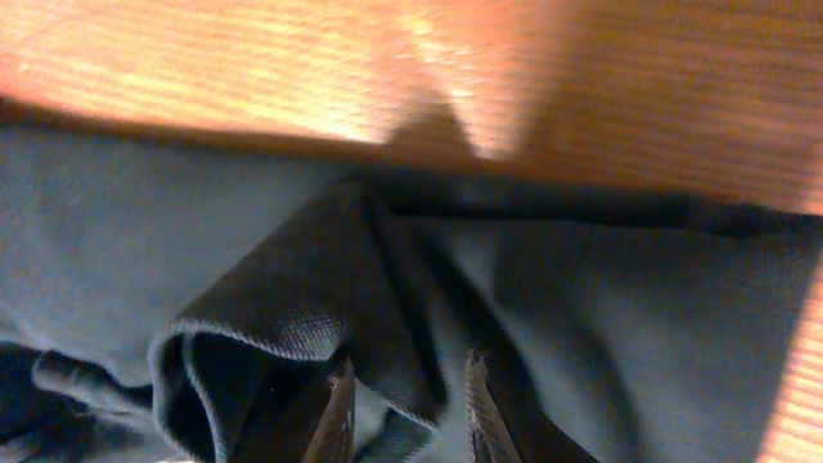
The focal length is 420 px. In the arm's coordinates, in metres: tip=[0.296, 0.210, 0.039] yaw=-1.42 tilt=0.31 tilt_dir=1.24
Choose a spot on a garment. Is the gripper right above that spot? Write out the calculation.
Garment: pixel (207, 268)
Going straight down, the gripper lands at: (417, 359)
Gap right in the image ≈ -0.078 m
Gap up in the image ≈ 0.007 m
Image right, in the arm's axes = (cos(yaw), sin(yaw)) = (cos(-1.42), sin(-1.42)) = (0.150, -0.989)
Image up, in the arm's axes = (-sin(yaw), cos(yaw)) = (0.989, 0.150)
Move = gap right * image right + gap up * image up = -0.078 * (0.150, -0.989) + 0.007 * (0.989, 0.150) = (-0.005, 0.078) m
Goal = tip + move = (0.296, 0.210) + (-0.005, 0.078) = (0.291, 0.288) m
Distance to move = sqrt((-0.005)^2 + 0.078^2) = 0.078 m
Lined up (within 0.02 m)? 0.078 >= 0.02, so no
